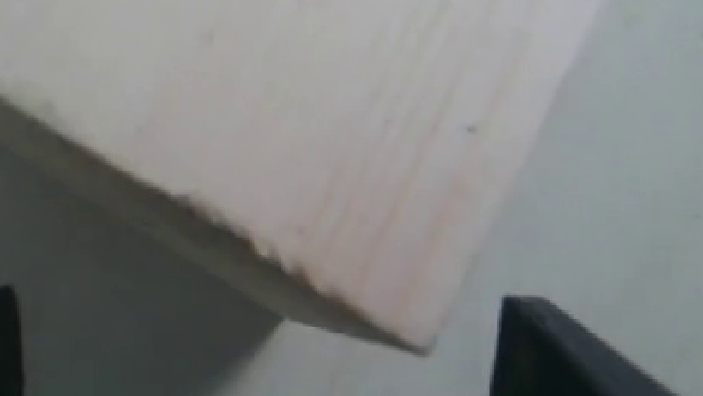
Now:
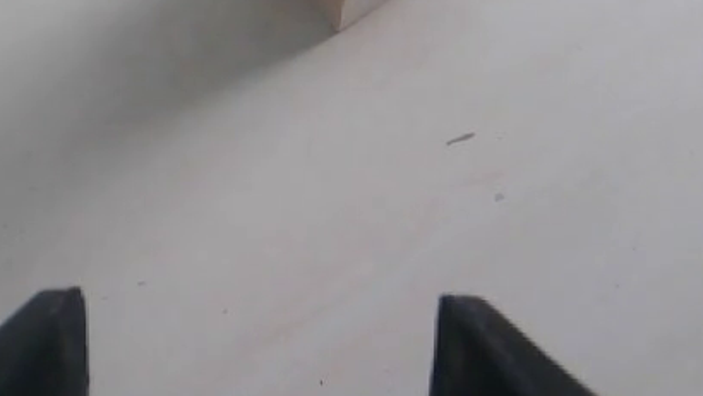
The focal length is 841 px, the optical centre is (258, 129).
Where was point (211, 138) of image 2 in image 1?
out of view
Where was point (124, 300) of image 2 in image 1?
out of view
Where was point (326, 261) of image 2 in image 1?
out of view
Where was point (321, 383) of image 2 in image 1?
out of view
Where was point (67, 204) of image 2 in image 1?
out of view
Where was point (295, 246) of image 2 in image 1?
out of view
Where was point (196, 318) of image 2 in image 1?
out of view
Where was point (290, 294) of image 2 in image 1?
out of view
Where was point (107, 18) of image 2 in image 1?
out of view
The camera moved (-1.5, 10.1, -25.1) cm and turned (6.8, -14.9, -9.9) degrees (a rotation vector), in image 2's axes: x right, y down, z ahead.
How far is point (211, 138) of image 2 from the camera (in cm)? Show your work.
Match in image 1: out of view, so can't triangulate
Estimated depth: about 40.6 cm
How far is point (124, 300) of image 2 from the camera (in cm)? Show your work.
Match in image 1: out of view, so can't triangulate
Estimated depth: about 38.7 cm
